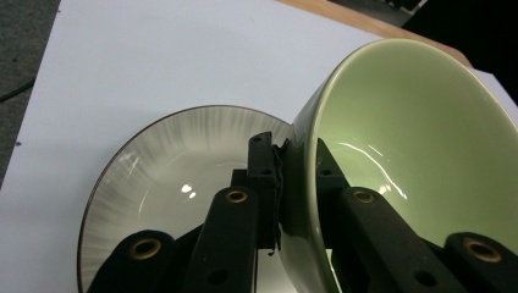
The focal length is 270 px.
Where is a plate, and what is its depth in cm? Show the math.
Position in the image: (164, 175)
Edges: (77, 269), (240, 107)
Span in the image = √((240 - 77)² + (269 - 107)²) = 230 px
Physical span ≈ 13.5 cm
Depth = focal length × physical span / span in the image = 270 × 13.5 / 230 = 15.8 cm
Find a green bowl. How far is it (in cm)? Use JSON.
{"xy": [412, 125], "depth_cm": 17.3}
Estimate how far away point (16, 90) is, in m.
0.755
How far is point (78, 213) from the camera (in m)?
0.154
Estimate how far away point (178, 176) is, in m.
0.180
